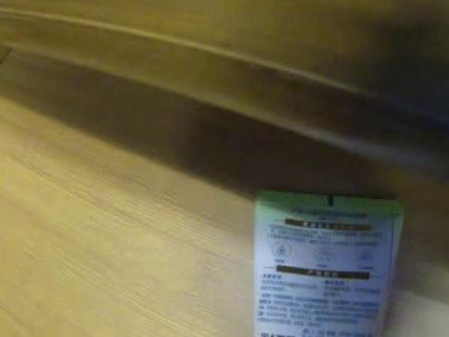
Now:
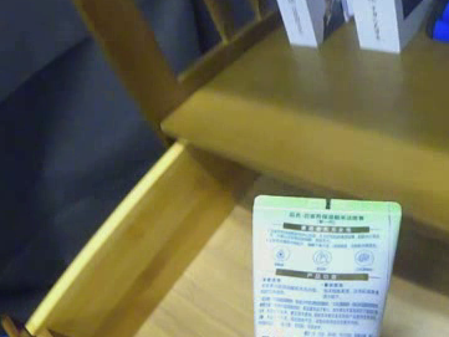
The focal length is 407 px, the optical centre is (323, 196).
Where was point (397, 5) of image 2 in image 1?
out of view
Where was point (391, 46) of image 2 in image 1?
out of view
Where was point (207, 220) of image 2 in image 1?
out of view
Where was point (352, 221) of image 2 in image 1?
moved
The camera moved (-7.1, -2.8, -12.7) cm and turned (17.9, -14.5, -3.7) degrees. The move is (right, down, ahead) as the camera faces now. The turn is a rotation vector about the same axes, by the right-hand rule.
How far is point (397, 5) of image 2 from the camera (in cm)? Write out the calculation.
In image 1: out of view, so can't triangulate
Estimated depth ≈ 24.8 cm
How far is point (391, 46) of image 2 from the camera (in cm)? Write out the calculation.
In image 1: out of view, so can't triangulate
Estimated depth ≈ 28.1 cm
